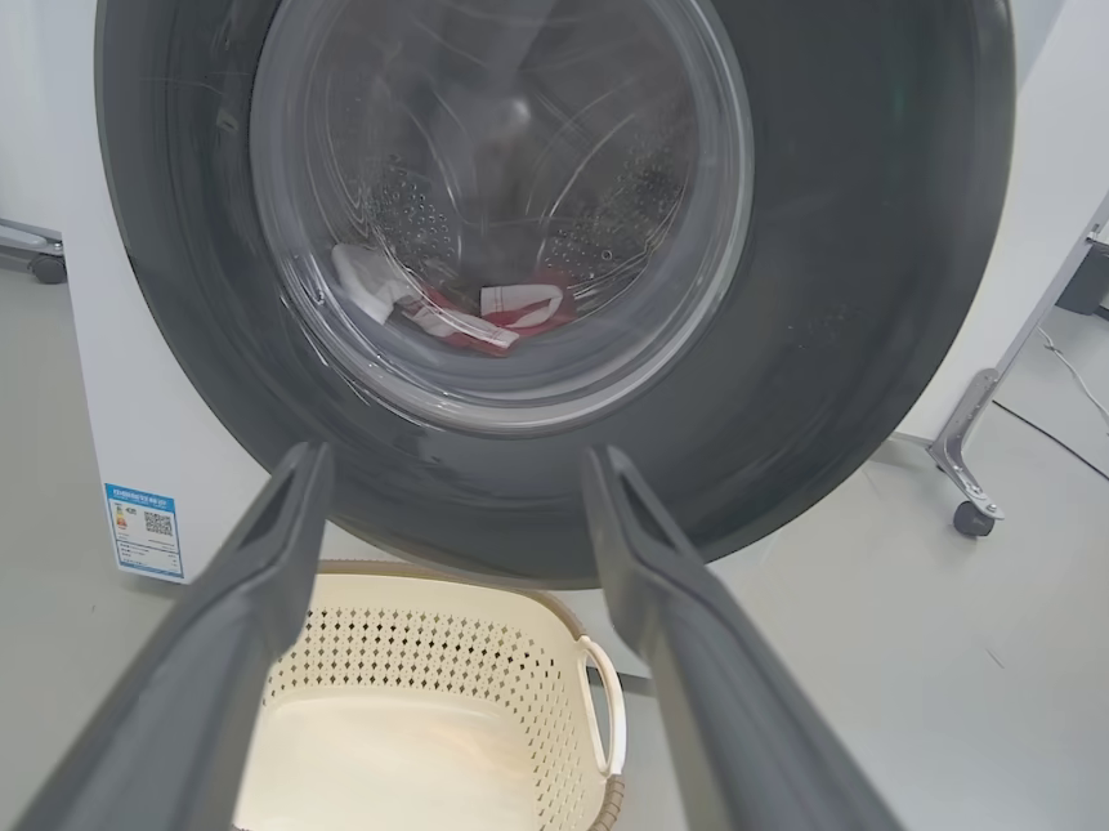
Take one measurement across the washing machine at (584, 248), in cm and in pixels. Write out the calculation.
Physical span: about 53.6 cm
Edges: (67, 248), (989, 248)
Span in pixels = 989 - 67 = 922 px
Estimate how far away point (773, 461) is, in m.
0.343
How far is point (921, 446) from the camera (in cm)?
106.5
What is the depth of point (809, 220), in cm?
34.0
